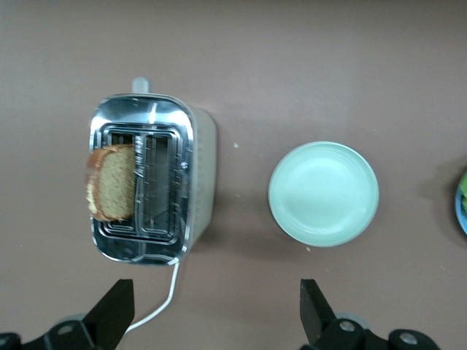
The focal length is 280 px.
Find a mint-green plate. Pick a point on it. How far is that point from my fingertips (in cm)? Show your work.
Where the fingertips would meet: pixel (218, 284), depth ≈ 16.4 cm
Mint-green plate: pixel (323, 185), depth ≈ 54.7 cm
Forward = object depth - fingertip depth = 54.7 - 16.4 = 38.3 cm
Right of the fingertips ≈ 18.0 cm
Down from the fingertips ≈ -4.8 cm
Total distance = √(forward² + right² + down²) = √(38.3² + 18.0² + (-4.8)²) = 42.6 cm
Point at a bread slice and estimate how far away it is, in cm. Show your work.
Position in the image: (111, 163)
Edge pixels: (110, 146), (110, 220)
Apparent size = 220 - 146 = 74 px
Actual size ≈ 10.2 cm
Distance from the camera = focal length · actual size / apparent size = 280 · 10.2 / 74 = 38.6 cm
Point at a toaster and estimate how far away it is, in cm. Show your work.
Position in the image: (171, 134)
Edge pixels: (152, 93), (152, 264)
Apparent size = 264 - 93 = 171 px
Actual size ≈ 24.5 cm
Distance from the camera = focal length · actual size / apparent size = 280 · 24.5 / 171 = 40.1 cm
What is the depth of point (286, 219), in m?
0.557
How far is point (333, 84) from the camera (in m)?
0.528
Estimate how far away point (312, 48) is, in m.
0.525
